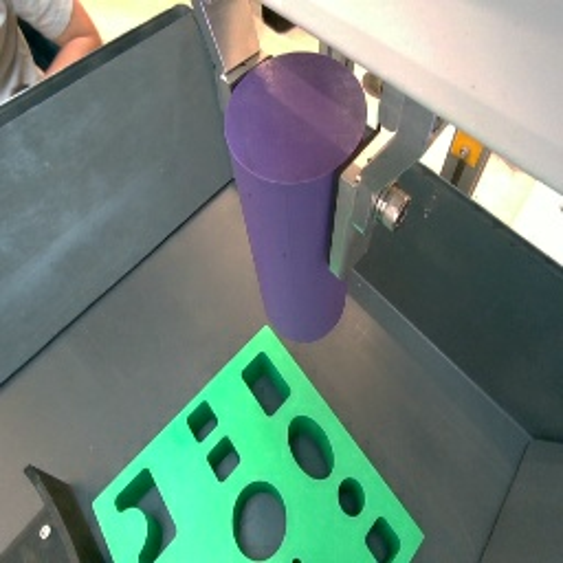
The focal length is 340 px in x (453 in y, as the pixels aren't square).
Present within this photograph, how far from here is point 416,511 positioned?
0.372 metres

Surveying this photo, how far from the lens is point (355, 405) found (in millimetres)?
424

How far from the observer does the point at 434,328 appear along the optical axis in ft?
1.454

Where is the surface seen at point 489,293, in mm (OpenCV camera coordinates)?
(227, 10, 361)

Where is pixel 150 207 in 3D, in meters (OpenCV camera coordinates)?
(-0.190, -0.084, 0.522)

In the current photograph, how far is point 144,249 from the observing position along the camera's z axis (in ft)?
1.726

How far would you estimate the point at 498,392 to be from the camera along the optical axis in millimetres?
409

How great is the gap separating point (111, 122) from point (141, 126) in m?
0.041

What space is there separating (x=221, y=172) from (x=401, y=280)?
32.3 centimetres

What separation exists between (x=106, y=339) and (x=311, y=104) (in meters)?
0.441

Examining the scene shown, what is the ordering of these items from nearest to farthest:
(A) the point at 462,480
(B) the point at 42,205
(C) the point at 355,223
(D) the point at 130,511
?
(C) the point at 355,223 < (D) the point at 130,511 < (A) the point at 462,480 < (B) the point at 42,205

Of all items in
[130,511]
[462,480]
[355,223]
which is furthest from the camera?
[462,480]

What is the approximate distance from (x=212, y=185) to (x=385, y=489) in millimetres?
427

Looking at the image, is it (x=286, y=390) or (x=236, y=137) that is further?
(x=286, y=390)

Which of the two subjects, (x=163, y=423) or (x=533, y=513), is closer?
(x=533, y=513)

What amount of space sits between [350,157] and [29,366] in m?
0.505

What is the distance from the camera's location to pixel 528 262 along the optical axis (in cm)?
31.6

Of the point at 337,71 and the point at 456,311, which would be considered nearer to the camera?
the point at 337,71

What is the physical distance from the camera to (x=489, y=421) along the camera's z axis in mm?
411

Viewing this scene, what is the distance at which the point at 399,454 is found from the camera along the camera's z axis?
39.8 cm

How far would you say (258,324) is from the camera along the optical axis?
476 mm

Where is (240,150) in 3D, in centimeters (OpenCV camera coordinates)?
(-1.1, -3.2, 11.3)

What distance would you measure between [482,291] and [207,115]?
16.48 inches
